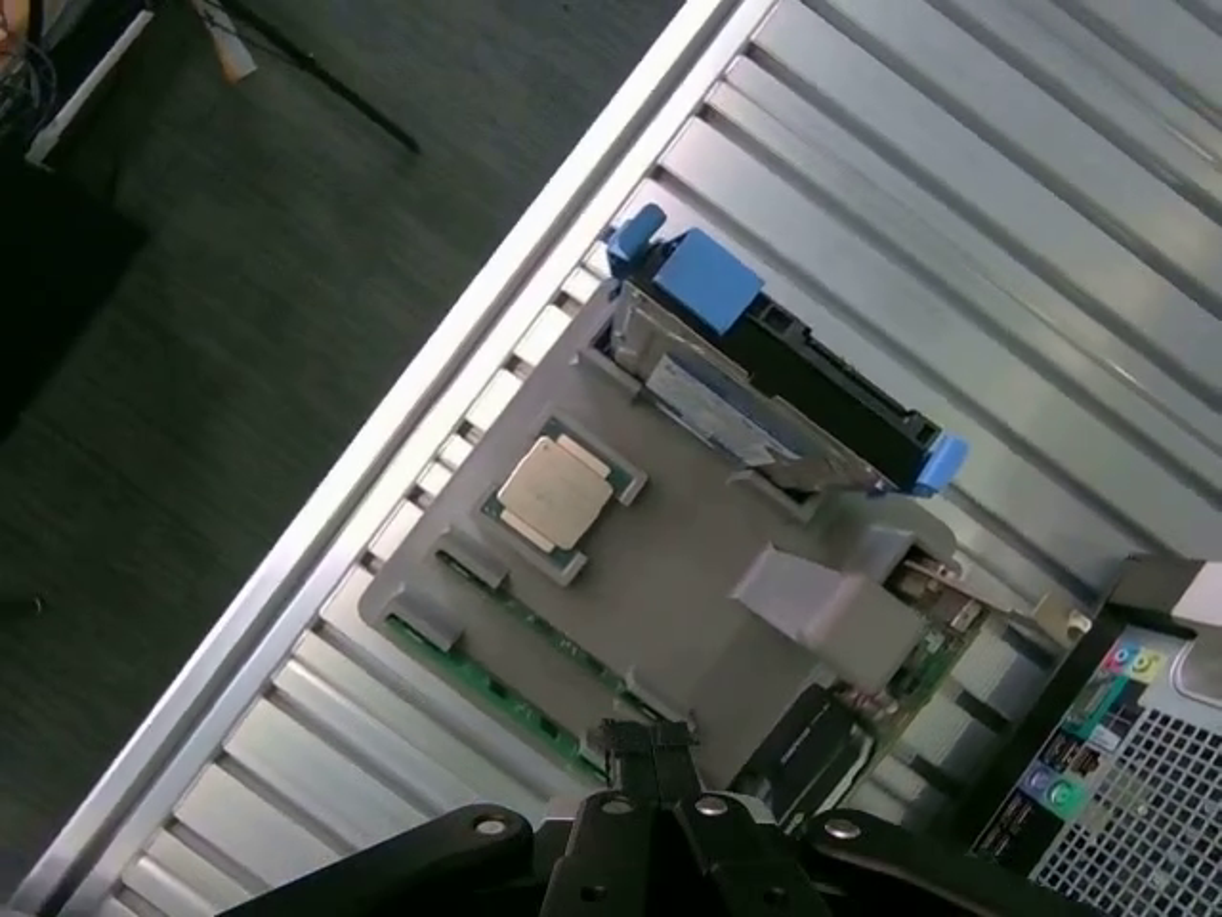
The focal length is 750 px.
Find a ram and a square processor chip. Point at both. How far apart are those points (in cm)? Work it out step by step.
Ram: at (501, 692), depth ≈ 34.8 cm
Square processor chip: at (556, 493), depth ≈ 34.9 cm
Offset across the image ≈ 9.6 cm
Depth offset = 34.9 - 34.8 = 0.1 cm
Total distance = sqrt(offset across the image^2 + depth offset^2) = sqrt(9.6^2 + 0.1^2) = 9.6 cm
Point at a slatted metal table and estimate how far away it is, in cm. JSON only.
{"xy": [915, 172], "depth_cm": 38.0}
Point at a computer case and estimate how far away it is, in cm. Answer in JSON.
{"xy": [1125, 801], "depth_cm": 30.0}
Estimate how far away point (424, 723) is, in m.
0.366
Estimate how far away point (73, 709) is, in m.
1.170
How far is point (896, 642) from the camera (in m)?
0.227
